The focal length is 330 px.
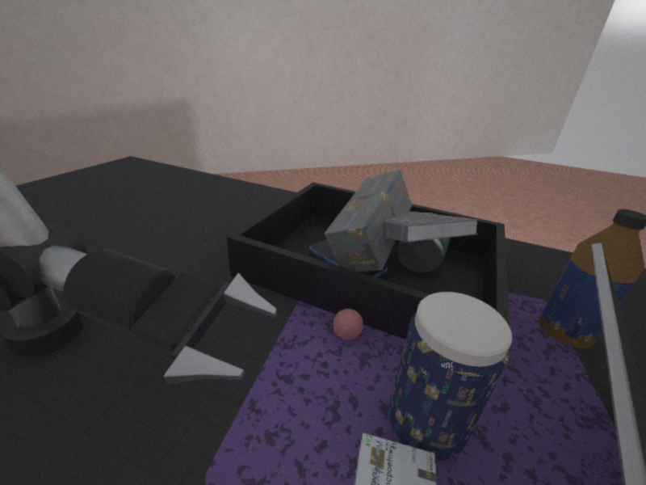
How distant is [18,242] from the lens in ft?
1.06

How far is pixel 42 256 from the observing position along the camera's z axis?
328mm

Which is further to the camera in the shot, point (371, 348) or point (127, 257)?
point (371, 348)

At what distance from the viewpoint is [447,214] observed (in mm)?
631

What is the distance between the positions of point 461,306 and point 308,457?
200 millimetres

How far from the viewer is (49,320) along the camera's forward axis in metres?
0.39

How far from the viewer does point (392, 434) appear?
1.079 feet

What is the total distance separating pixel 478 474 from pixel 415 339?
0.499 ft

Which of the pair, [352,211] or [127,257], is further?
[352,211]

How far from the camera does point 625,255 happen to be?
0.38 m

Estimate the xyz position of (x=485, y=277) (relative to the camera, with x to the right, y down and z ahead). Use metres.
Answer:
(0.276, 0.060, 0.552)

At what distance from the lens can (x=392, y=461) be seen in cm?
28.0

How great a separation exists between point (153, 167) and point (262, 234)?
625 mm

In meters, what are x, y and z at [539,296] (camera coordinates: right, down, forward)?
(0.364, 0.090, 0.545)

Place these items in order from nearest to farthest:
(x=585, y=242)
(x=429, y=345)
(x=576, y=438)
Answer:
(x=429, y=345)
(x=576, y=438)
(x=585, y=242)

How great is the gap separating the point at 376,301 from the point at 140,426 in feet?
0.97

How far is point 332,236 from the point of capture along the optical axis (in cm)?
45.1
